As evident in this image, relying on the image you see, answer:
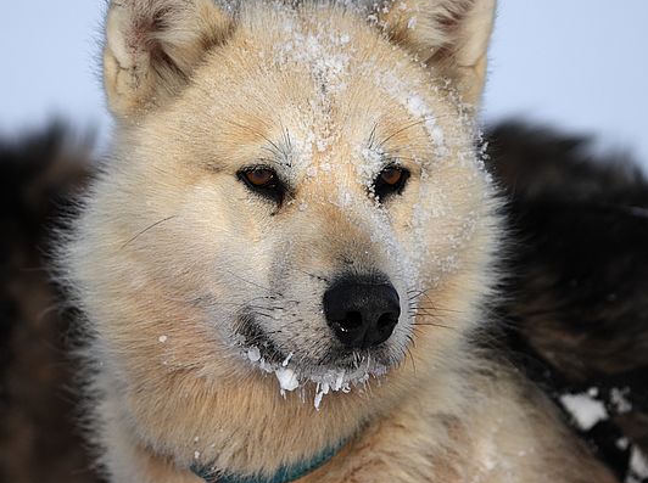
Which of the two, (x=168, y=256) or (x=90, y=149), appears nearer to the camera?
(x=168, y=256)

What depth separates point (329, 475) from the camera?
10.4 ft

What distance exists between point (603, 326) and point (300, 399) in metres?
1.13

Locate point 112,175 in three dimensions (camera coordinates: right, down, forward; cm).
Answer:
(-61, -19, 335)

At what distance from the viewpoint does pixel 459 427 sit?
3254 mm

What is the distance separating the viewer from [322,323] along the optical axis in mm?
2862

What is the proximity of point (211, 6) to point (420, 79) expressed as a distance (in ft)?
2.10

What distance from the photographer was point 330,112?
10.1 feet

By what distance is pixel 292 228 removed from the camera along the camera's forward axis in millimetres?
3006

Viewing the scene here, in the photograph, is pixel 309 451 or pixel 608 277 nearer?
pixel 309 451

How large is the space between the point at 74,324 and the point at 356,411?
1.12 m

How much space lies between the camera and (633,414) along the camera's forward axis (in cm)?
358

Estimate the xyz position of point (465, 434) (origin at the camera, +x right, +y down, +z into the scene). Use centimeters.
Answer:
(40, 54, 325)

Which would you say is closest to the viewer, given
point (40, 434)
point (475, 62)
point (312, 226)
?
point (312, 226)

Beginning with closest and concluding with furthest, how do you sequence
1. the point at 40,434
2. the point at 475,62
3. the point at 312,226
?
the point at 312,226, the point at 475,62, the point at 40,434

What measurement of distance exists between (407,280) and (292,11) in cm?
94

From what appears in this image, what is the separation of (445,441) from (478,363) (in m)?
0.29

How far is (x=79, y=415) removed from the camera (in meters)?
4.36

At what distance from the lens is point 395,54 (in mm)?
3398

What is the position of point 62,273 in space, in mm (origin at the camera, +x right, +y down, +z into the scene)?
(-817, 99, 3630)

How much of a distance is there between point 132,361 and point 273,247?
572mm

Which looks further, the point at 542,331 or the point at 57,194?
the point at 57,194

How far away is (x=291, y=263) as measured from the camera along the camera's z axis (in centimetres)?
293
